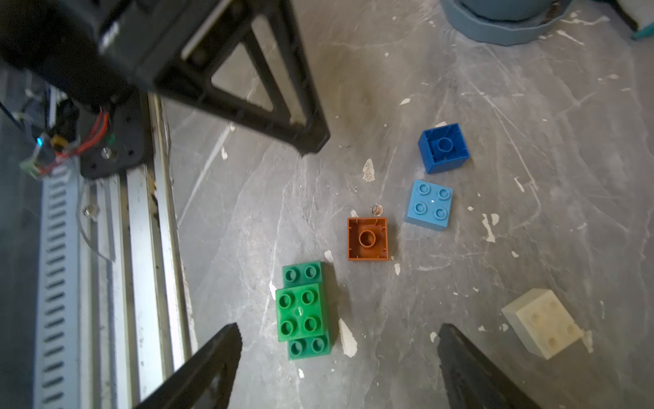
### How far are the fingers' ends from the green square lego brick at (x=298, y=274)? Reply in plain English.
Distance from the fingertips to the green square lego brick at (x=298, y=274): 92 mm.

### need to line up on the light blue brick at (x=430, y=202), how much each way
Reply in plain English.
The in-plane displacement between the gripper axis and the light blue brick at (x=430, y=202) amounts to 78 mm to the right and 5 mm up.

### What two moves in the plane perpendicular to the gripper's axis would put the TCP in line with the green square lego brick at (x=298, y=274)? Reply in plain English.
In the gripper's frame, pointing the fingers straight at the green square lego brick at (x=298, y=274) calls for a shift of 29 mm to the left and 40 mm down.

